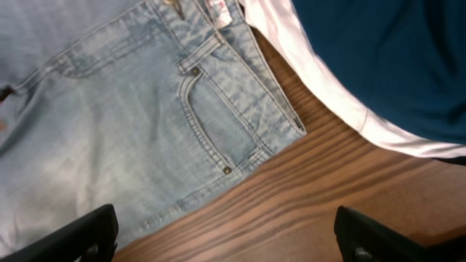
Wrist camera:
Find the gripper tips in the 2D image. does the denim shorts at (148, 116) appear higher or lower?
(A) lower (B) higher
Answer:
(B) higher
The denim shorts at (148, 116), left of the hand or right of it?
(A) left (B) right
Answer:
(A) left
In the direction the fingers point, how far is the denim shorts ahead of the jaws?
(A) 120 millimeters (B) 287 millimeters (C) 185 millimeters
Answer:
(C) 185 millimeters
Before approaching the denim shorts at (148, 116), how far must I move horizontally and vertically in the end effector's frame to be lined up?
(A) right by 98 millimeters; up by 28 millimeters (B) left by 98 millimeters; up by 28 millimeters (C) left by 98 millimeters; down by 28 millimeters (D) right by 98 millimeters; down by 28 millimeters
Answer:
(C) left by 98 millimeters; down by 28 millimeters
